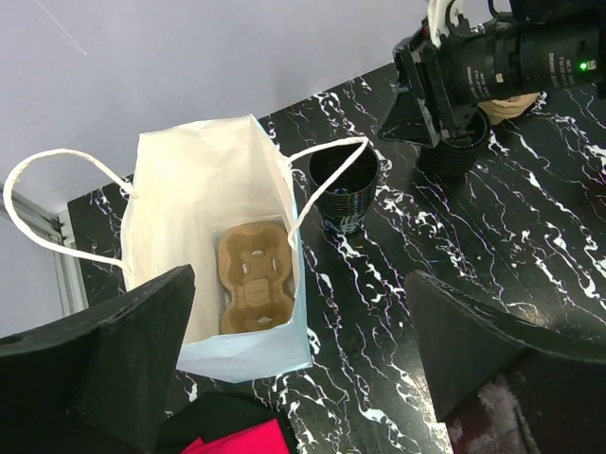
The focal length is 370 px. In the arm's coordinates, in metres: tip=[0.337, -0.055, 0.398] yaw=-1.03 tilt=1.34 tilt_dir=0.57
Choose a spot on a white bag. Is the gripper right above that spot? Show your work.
White bag: at (211, 177)
Where the gripper would land: (330, 377)
Error right in the image ≈ -0.128 m
Error up in the image ≈ 0.199 m
Image right, in the arm's axes = (cos(yaw), sin(yaw)) = (cos(-1.03), sin(-1.03)) = (0.515, -0.857)
Image up, in the arm's axes = (-sin(yaw), cos(yaw)) = (0.857, 0.515)
Move = error right × image right + error up × image up = -0.128 × (0.515, -0.857) + 0.199 × (0.857, 0.515) = (0.105, 0.212) m
Goal = tip + move = (0.337, -0.055) + (0.105, 0.212) = (0.442, 0.157) m
Length of the move = √(0.105² + 0.212²) = 0.237 m
Lined up (within 0.02 m)? 0.237 ≥ 0.02, so no
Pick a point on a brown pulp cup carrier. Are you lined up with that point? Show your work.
Brown pulp cup carrier: at (256, 265)
Where the gripper would land: (330, 377)
Error right in the image ≈ -0.110 m
Error up in the image ≈ 0.161 m
Image right, in the arm's axes = (cos(yaw), sin(yaw)) = (cos(-1.03), sin(-1.03)) = (0.515, -0.857)
Image up, in the arm's axes = (-sin(yaw), cos(yaw)) = (0.857, 0.515)
Move = error right × image right + error up × image up = -0.110 × (0.515, -0.857) + 0.161 × (0.857, 0.515) = (0.081, 0.177) m
Goal = tip + move = (0.337, -0.055) + (0.081, 0.177) = (0.418, 0.122) m
Length of the move = √(0.081² + 0.177²) = 0.195 m
Lined up (within 0.02 m)? 0.195 ≥ 0.02, so no
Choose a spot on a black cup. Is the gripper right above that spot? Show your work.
Black cup: at (344, 203)
Where the gripper would land: (330, 377)
Error right in the image ≈ 0.025 m
Error up in the image ≈ 0.191 m
Image right, in the arm's axes = (cos(yaw), sin(yaw)) = (cos(-1.03), sin(-1.03)) = (0.515, -0.857)
Image up, in the arm's axes = (-sin(yaw), cos(yaw)) = (0.857, 0.515)
Move = error right × image right + error up × image up = 0.025 × (0.515, -0.857) + 0.191 × (0.857, 0.515) = (0.177, 0.077) m
Goal = tip + move = (0.337, -0.055) + (0.177, 0.077) = (0.514, 0.022) m
Length of the move = √(0.177² + 0.077²) = 0.193 m
Lined up (within 0.02 m)? 0.193 ≥ 0.02, so no
